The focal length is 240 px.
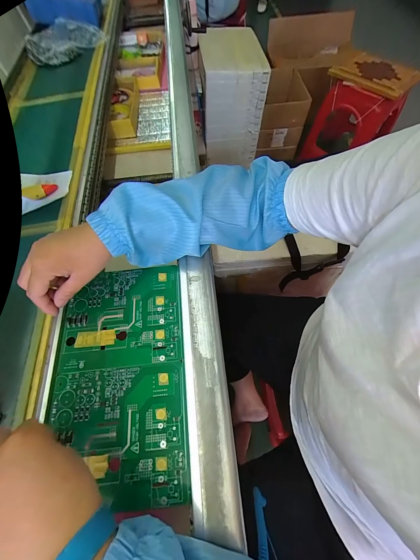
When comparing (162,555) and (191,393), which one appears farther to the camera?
(191,393)

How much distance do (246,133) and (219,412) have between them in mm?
1508

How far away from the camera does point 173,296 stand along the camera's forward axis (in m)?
0.344

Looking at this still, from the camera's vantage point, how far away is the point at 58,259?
277mm

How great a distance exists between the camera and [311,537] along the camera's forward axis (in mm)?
375

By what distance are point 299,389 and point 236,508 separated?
0.223 m

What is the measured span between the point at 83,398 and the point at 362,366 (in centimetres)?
31.6

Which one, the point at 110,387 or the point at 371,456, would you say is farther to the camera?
the point at 110,387

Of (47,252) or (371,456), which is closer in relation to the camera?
(371,456)

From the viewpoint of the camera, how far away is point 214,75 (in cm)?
128.7

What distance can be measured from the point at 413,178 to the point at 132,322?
1.106 feet

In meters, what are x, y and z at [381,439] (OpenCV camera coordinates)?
(0.145, 0.135, 0.202)

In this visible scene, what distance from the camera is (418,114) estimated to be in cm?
101.4

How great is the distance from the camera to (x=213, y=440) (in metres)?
0.255

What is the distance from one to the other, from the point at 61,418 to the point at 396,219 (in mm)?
409

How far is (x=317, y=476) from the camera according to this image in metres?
0.365

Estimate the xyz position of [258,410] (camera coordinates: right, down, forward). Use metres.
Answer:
(0.163, 0.439, 0.800)

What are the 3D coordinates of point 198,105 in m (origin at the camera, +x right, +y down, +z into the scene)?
(-0.072, -1.070, 1.461)

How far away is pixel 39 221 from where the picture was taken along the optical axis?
413mm

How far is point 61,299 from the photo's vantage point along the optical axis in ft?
1.017

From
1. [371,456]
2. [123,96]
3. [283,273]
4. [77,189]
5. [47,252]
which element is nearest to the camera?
[371,456]

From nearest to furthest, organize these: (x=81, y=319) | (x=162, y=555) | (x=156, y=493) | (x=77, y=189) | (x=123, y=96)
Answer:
(x=162, y=555), (x=156, y=493), (x=81, y=319), (x=77, y=189), (x=123, y=96)

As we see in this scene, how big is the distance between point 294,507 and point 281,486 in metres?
0.032
